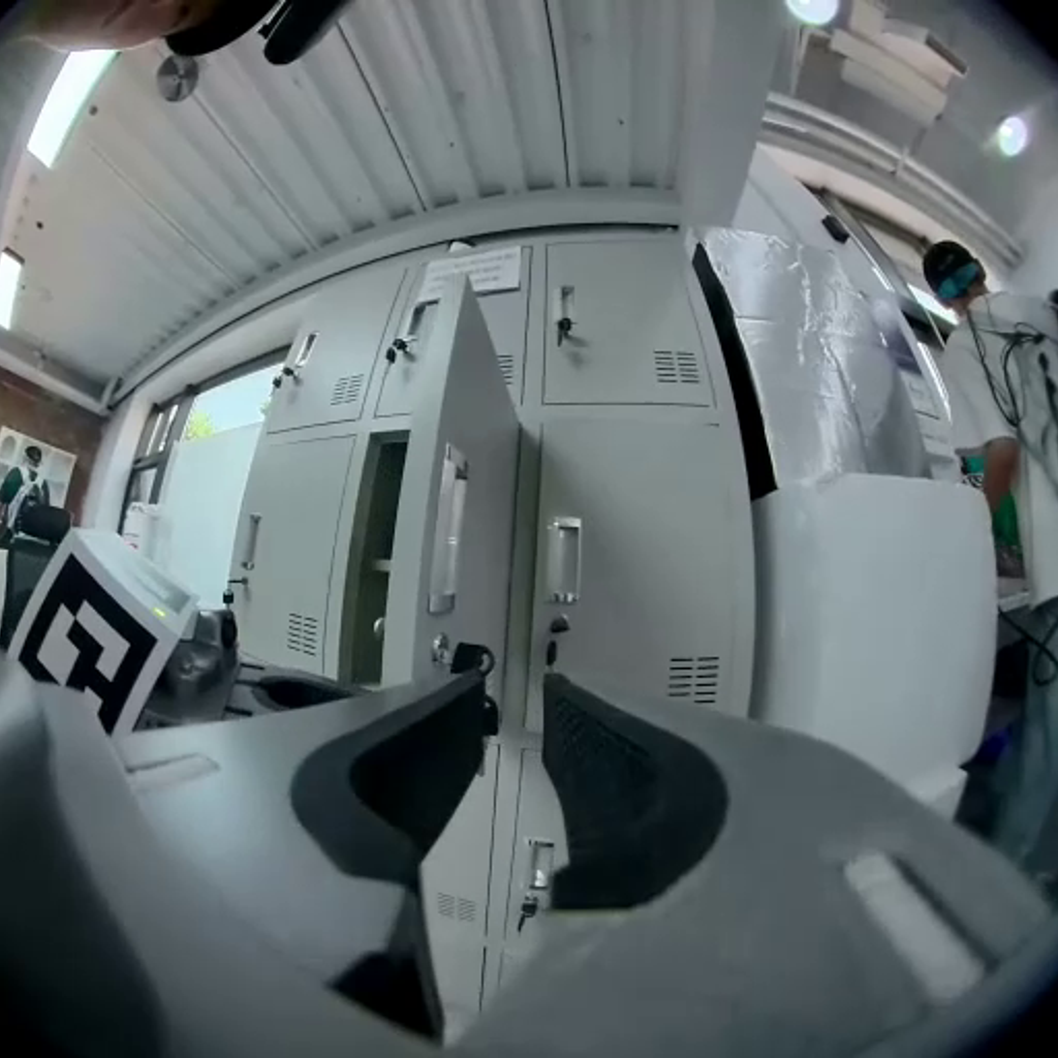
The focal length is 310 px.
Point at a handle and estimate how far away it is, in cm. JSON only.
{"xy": [565, 530], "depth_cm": 39.8}
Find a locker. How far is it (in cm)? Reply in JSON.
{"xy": [618, 329], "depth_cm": 45.1}
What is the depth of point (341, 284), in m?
0.63
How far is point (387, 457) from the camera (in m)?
0.53
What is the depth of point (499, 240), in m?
1.20
